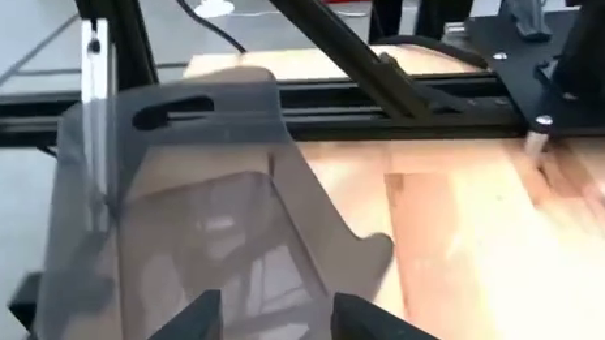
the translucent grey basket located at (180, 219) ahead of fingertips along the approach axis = 19 centimetres.
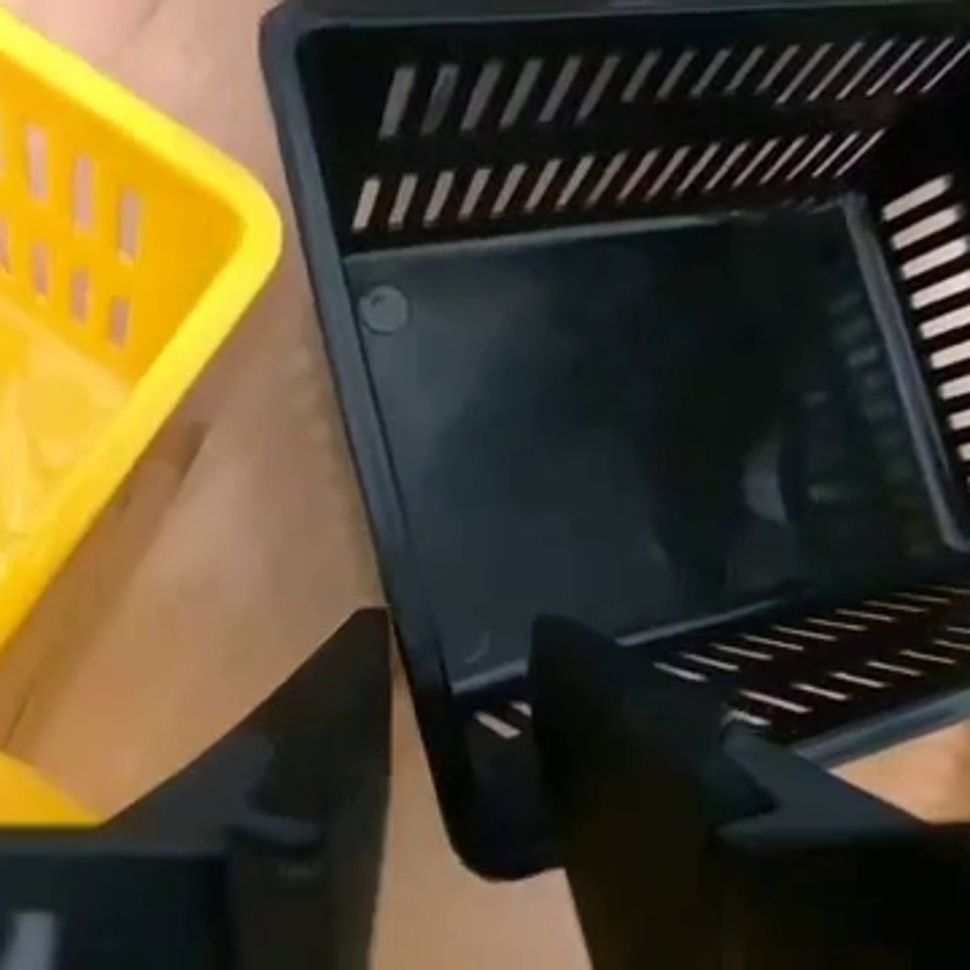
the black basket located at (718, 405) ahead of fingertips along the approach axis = 8 centimetres.
